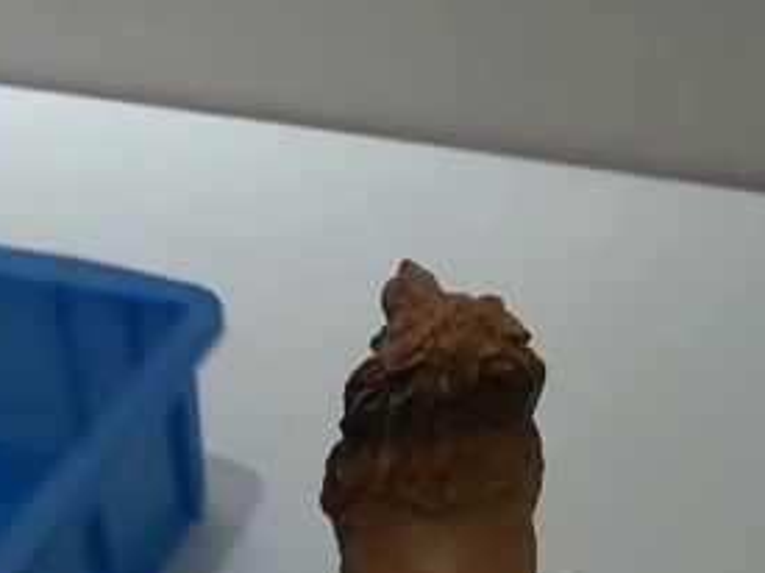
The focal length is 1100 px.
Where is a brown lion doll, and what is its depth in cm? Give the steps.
Location: (432, 471)
Edges: (343, 553), (535, 560)
Apparent span = sqrt((535 - 343)^2 + (560 - 553)^2) = 192 px
True span: about 2.8 cm
Depth = focal length * true span / apparent span = 1100 * 2.8 / 192 = 16.0 cm
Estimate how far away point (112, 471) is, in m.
0.262
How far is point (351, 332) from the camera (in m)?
0.424
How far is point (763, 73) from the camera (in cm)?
50.0
